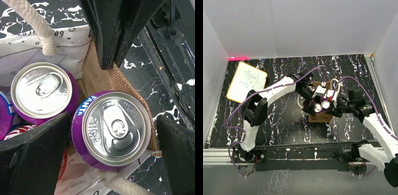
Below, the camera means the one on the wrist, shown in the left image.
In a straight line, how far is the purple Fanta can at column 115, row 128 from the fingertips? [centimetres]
It's 3.8cm.
